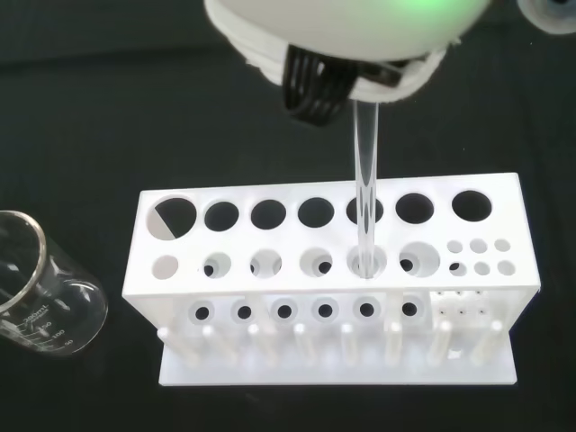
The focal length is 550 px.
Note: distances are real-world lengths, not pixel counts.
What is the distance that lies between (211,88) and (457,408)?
0.334 m

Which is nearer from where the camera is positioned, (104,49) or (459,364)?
(459,364)

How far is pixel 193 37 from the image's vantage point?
1.758ft

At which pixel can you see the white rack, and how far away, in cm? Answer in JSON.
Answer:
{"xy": [333, 280], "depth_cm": 30.2}

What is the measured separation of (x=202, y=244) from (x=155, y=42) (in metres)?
0.296

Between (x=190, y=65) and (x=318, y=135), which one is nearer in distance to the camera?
(x=318, y=135)

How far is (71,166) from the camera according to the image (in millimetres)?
475

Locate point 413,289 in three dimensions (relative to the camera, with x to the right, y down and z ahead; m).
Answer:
(0.066, 0.039, 0.297)

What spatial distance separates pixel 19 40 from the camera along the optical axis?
56.1 cm

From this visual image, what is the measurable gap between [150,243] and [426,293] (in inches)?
7.20

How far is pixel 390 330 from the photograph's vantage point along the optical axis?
0.310 meters

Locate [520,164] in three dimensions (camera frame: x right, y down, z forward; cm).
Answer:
(17.8, -4.1, 42.8)

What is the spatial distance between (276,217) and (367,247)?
0.129m

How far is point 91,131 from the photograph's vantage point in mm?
492

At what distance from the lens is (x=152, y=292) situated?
0.310 m

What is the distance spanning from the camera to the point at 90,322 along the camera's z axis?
38.4 cm

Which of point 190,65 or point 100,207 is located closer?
point 100,207

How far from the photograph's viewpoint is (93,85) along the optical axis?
518 mm

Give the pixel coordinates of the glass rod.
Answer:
[364,193]
